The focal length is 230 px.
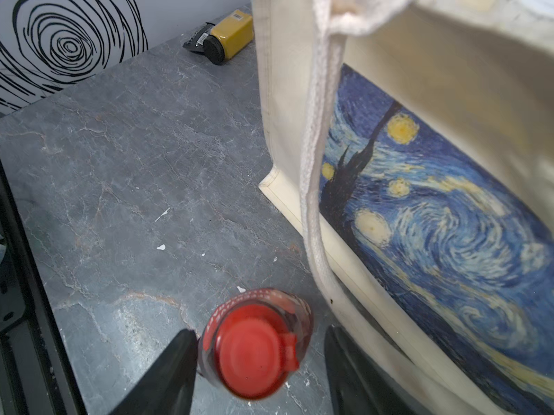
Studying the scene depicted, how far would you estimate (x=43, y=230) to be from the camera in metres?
0.292

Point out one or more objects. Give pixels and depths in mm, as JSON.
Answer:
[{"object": "red cap", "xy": [255, 351], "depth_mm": 77}, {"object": "shopping bag", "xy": [438, 108], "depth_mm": 117}]

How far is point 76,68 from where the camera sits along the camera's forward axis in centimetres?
44.7

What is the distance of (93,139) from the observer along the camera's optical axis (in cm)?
35.7

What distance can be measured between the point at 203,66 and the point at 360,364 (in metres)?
0.502

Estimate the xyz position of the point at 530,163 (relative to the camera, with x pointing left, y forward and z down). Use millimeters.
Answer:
(-101, 101, -17)

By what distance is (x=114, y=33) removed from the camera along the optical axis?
0.455 metres

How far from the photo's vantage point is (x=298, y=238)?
12.24 inches

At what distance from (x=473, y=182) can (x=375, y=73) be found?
73 mm

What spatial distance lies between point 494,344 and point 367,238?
3.58 inches

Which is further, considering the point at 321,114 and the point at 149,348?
the point at 149,348

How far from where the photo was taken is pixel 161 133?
0.370 metres

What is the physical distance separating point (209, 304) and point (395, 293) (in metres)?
0.196

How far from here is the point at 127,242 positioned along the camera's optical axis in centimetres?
29.3

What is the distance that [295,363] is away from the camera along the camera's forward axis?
0.082 metres

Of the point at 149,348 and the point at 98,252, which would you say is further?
the point at 98,252

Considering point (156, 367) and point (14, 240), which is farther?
point (14, 240)

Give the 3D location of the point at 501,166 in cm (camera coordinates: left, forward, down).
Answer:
(-10.0, 11.1, -1.7)
